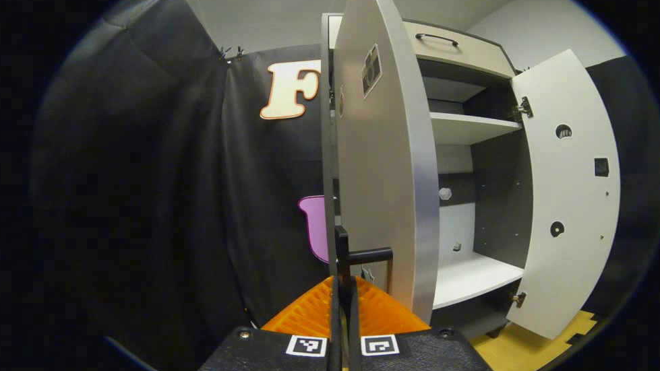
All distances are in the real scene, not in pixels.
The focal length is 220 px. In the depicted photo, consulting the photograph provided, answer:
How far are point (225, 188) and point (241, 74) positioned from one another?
0.52 metres

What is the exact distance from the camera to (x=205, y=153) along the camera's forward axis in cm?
68.7

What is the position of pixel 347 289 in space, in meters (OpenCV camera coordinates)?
(0.009, 0.068, 0.112)

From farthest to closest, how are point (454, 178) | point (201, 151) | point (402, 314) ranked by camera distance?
point (201, 151) > point (454, 178) > point (402, 314)

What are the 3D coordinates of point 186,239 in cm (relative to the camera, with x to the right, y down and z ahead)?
(-47.2, 19.9, 57.2)

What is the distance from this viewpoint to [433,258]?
100 mm

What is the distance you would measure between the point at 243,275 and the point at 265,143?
0.56 m

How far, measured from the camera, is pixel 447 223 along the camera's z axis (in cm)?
47.7

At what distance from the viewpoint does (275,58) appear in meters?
0.70

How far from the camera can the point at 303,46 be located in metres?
0.69

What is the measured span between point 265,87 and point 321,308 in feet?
2.65

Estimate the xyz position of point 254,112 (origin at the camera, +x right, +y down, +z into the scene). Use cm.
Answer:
(-27.4, -29.5, 69.8)

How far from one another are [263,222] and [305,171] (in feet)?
0.81

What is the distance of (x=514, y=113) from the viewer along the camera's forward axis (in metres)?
0.29

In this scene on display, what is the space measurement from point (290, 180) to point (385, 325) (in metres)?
0.65

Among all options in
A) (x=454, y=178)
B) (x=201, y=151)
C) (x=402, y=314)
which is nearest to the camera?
(x=402, y=314)

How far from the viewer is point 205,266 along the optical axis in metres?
0.61

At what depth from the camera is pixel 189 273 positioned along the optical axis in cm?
55.2

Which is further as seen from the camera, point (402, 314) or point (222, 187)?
point (222, 187)

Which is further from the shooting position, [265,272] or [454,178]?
[265,272]

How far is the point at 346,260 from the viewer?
0.361ft

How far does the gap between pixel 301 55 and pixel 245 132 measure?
406 mm

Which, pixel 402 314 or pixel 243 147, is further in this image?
pixel 243 147
